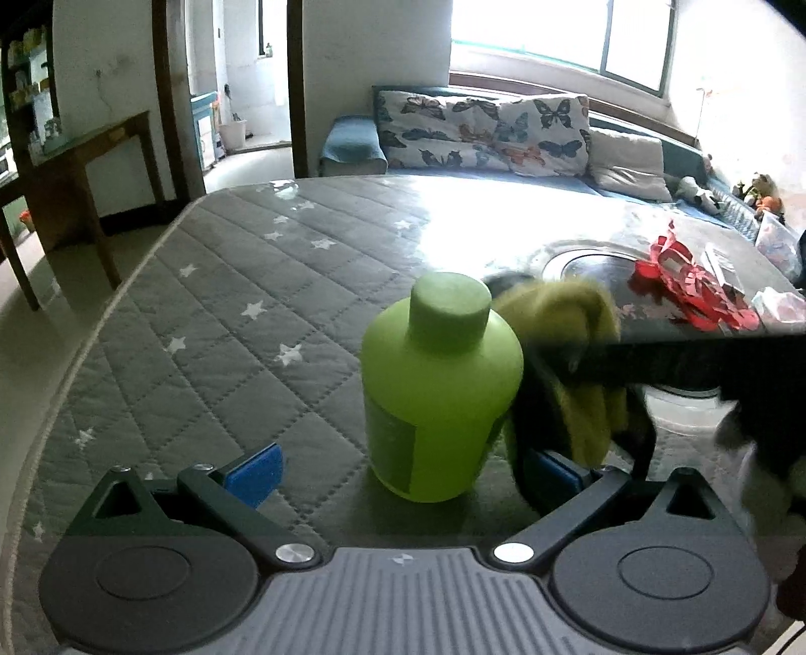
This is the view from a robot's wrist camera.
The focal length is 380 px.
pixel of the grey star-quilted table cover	(226, 322)
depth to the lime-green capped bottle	13 centimetres
